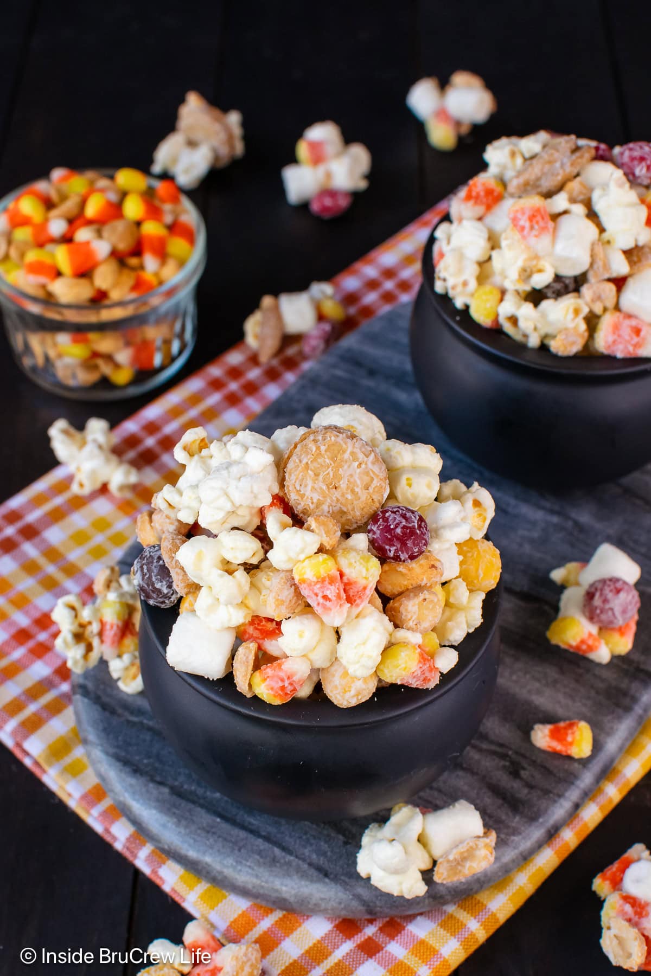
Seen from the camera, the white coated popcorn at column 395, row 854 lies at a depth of 0.500 m.
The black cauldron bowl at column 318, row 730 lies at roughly 0.459 m from the camera.
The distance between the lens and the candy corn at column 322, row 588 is 0.444 m.
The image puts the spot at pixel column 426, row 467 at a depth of 0.485 m.
